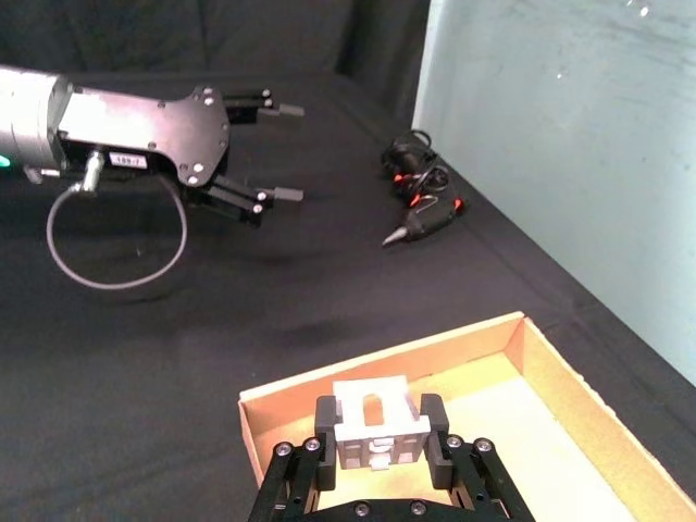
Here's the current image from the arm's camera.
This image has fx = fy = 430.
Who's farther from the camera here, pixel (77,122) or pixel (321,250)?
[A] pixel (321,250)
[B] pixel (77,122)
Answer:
[A]
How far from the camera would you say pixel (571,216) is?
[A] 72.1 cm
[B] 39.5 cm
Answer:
[A]
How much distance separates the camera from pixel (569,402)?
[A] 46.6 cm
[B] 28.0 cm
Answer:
[B]
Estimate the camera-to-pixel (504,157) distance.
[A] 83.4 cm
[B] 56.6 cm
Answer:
[A]
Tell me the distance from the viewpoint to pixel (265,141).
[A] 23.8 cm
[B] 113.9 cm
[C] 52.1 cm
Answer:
[C]
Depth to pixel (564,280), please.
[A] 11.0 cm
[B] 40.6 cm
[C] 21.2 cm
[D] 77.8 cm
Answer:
[B]
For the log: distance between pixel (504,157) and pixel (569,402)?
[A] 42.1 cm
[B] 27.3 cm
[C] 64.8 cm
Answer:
[C]
